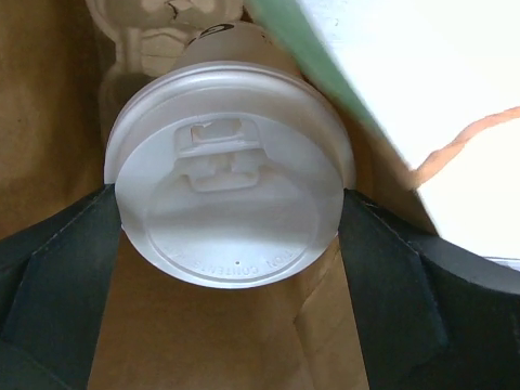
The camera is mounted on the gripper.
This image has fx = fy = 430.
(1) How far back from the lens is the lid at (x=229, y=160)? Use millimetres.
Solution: 132 millimetres
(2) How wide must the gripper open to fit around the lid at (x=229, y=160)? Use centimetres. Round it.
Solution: 8 centimetres
